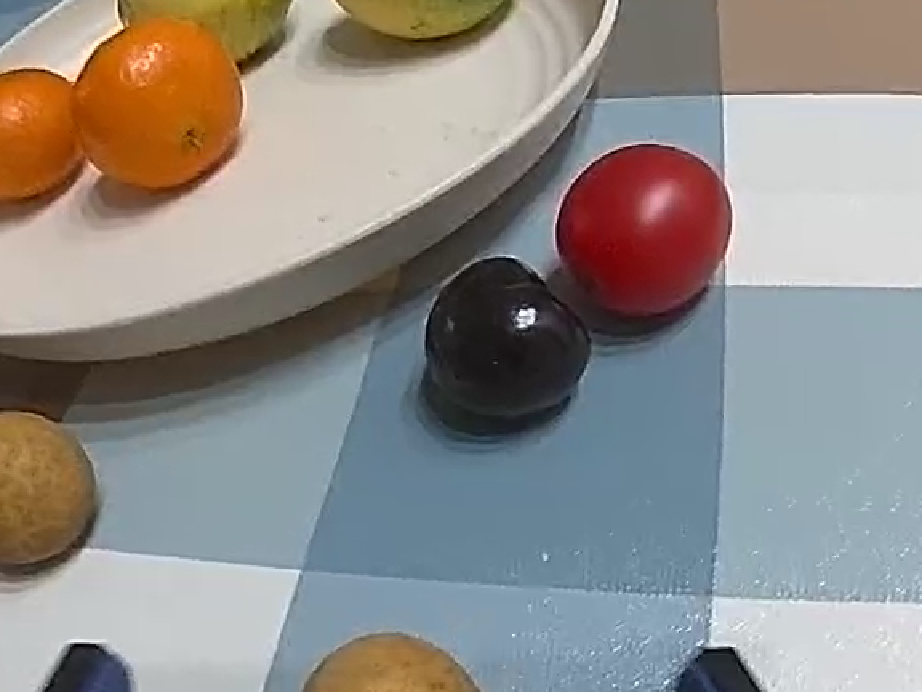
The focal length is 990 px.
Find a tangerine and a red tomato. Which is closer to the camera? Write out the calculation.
Tangerine: pixel (160, 96), depth ≈ 21.2 cm
Red tomato: pixel (641, 220), depth ≈ 15.8 cm
Compare the depths: 15.8 < 21.2
Closer: red tomato
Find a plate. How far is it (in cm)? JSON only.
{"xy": [373, 148], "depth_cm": 22.6}
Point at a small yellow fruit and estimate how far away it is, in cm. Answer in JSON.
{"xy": [18, 479], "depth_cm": 15.9}
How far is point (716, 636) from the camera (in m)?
0.133
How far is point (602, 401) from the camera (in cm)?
16.6
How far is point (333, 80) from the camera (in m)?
0.252
